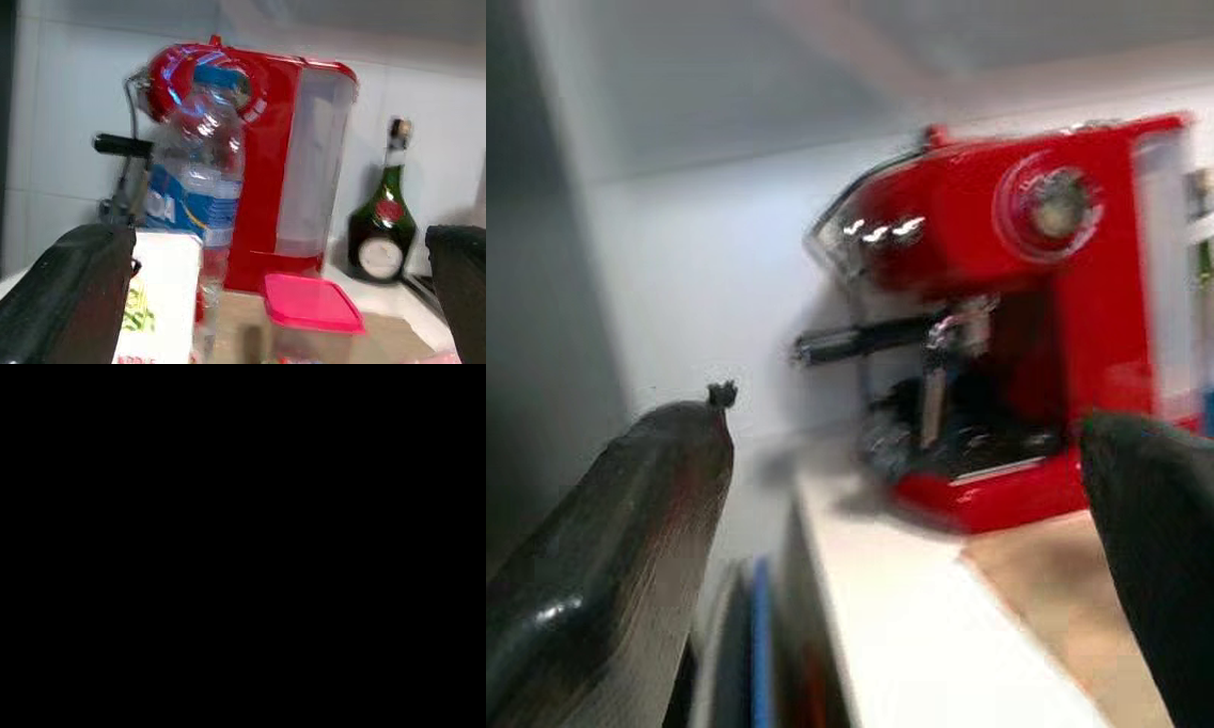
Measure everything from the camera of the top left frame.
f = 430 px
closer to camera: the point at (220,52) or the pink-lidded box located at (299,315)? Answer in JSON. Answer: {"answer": "pink-lidded box located at (299,315)"}
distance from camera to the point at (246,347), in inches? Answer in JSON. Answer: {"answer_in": 14.0}
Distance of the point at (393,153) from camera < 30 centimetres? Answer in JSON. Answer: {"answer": false}
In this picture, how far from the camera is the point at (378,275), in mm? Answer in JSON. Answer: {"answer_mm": 602}
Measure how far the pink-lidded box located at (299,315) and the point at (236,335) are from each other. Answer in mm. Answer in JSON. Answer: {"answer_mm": 123}
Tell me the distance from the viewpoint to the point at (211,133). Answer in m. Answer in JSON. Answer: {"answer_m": 0.274}
